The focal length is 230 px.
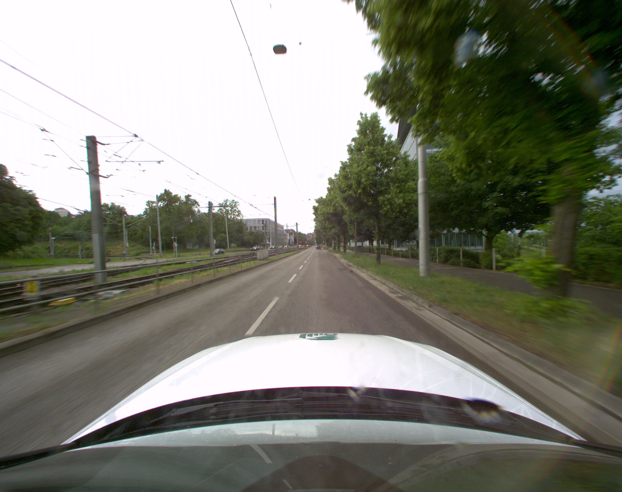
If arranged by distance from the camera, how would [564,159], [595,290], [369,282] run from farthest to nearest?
[369,282], [595,290], [564,159]

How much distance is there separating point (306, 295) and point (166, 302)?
3.97 meters

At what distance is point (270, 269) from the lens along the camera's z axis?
15.3m

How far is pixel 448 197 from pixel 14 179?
50.0 m

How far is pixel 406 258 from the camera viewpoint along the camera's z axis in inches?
854

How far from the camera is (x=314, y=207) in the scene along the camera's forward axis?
106 feet

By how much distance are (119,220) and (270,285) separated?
3448 inches

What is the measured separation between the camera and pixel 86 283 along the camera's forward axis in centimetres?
1148

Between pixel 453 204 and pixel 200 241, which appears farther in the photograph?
pixel 200 241

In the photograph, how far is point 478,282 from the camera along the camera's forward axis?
6963mm

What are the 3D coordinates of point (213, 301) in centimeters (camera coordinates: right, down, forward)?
(-285, 157, 650)

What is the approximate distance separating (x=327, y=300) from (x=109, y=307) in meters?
5.27

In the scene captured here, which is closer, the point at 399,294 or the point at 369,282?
the point at 399,294

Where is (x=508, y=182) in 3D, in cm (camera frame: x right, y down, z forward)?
(857, -272, 1035)

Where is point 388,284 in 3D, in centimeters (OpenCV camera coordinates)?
(254, 137, 804)

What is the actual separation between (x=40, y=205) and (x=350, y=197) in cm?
4622

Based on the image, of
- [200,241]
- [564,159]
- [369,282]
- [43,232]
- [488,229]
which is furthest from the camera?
[200,241]

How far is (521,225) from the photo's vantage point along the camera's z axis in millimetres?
13595

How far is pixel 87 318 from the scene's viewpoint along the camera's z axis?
474cm

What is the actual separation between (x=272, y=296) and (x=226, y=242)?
7424 cm

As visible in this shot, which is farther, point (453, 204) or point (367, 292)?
point (453, 204)

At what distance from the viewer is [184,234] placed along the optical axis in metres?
59.4

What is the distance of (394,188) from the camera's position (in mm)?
12913
